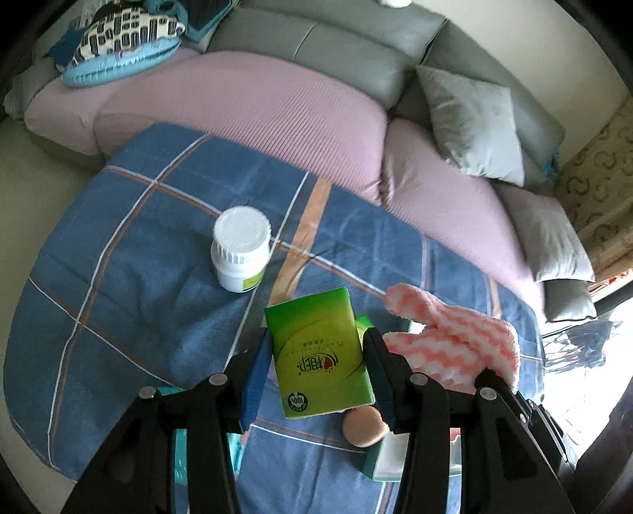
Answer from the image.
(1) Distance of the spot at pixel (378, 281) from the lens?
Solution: 13.3 inches.
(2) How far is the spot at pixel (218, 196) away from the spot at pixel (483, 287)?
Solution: 20.6 inches.
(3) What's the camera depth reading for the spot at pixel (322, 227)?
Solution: 13.3 inches.
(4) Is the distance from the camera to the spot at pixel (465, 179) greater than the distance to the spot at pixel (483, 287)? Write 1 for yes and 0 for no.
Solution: 1
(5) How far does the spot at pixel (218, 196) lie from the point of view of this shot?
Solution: 12.0 inches.
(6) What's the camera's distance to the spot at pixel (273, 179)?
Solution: 13.7 inches.
